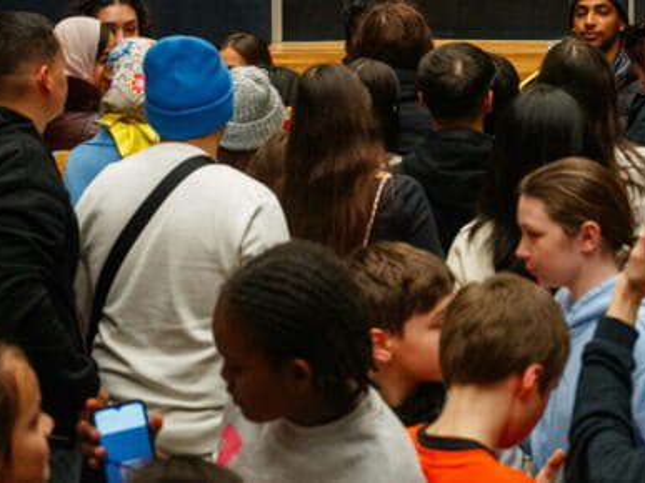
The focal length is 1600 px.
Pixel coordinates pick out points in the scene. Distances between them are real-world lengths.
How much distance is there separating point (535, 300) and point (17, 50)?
153 centimetres

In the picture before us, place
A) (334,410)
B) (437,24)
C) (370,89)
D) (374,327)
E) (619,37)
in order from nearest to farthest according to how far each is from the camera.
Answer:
(334,410)
(374,327)
(370,89)
(619,37)
(437,24)

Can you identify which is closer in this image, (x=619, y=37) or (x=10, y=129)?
(x=10, y=129)

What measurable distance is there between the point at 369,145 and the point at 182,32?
6.14m

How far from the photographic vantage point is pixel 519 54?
9.65 metres

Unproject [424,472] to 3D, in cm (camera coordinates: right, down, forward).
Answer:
(18, 41, 281)

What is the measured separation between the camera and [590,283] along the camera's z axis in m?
3.49

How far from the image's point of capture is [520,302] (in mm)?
2987

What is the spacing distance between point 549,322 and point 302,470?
57 cm

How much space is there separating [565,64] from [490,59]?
35 cm

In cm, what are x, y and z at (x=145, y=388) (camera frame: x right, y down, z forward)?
(-39, 33, 360)

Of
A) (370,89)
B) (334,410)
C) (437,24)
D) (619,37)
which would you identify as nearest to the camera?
(334,410)

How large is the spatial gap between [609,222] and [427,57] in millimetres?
1659

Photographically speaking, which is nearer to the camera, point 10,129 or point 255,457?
point 255,457

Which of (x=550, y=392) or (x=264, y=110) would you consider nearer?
(x=550, y=392)

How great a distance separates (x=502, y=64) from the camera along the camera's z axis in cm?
584

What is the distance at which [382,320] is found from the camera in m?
3.52

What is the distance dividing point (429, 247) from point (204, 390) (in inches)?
38.8

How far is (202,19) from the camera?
1025 centimetres

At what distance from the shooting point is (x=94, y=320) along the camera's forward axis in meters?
3.66

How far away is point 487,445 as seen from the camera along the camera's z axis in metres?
2.86

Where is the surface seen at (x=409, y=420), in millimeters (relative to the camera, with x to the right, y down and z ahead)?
(194, 402, 3598)

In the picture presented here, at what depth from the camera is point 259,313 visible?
8.93 feet
